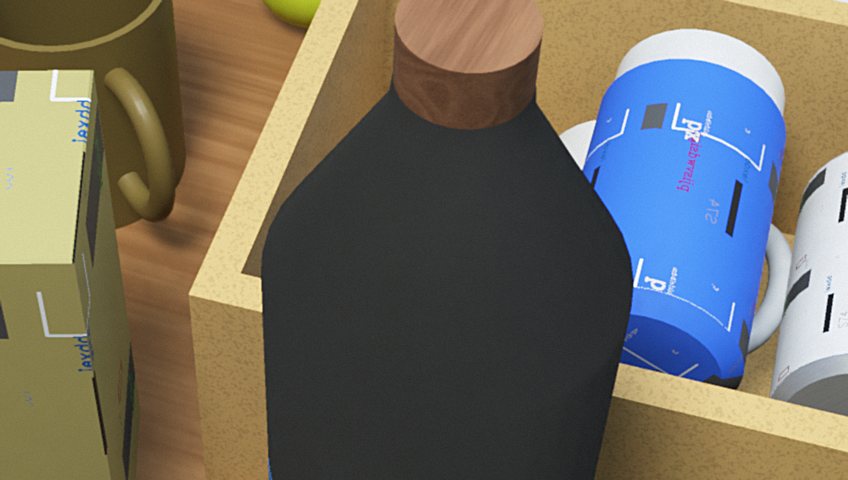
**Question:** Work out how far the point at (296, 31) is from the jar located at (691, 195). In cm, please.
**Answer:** approx. 29.0 cm

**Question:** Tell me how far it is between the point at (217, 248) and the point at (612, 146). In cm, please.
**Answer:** approx. 13.7 cm

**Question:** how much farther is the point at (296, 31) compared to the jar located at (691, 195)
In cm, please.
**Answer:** approx. 23.8 cm

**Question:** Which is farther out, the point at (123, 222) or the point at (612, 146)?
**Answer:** the point at (123, 222)

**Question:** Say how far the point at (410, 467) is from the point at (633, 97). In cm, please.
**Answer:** approx. 23.6 cm

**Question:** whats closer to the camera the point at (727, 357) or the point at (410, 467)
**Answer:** the point at (410, 467)

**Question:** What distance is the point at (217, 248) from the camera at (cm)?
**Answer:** approx. 55.9 cm

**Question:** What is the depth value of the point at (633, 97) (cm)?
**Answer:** approx. 59.9 cm

